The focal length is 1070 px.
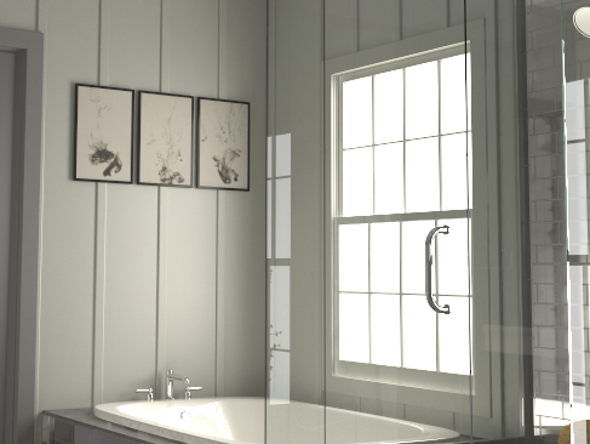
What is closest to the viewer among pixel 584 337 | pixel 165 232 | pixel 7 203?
pixel 584 337

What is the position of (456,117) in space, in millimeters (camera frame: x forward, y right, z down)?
(2853, 415, -274)

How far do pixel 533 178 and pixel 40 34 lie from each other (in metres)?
2.89

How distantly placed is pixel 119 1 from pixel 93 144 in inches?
28.5

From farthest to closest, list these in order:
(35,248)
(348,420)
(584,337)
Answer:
(35,248), (348,420), (584,337)

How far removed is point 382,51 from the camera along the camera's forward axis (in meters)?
3.09

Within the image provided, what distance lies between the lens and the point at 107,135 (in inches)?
198

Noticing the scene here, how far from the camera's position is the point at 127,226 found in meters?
5.09

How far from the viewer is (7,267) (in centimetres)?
608

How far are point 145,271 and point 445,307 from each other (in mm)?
2548

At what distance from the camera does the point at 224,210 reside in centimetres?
542

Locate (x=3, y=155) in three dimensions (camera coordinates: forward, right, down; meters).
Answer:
(6.08, -1.70, -0.38)

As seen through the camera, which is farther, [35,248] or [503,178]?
[35,248]

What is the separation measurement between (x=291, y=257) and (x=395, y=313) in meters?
0.51

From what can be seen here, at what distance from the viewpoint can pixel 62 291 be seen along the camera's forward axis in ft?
16.0

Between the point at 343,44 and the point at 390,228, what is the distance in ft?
1.95

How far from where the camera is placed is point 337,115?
325 cm

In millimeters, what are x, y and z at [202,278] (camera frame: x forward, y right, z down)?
(5336, -460, 281)

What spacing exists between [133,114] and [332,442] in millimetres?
2392

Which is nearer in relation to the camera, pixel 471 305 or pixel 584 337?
pixel 584 337

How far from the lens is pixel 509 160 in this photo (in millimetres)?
2704

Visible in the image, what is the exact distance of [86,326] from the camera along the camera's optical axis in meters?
4.95

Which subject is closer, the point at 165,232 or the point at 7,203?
the point at 165,232
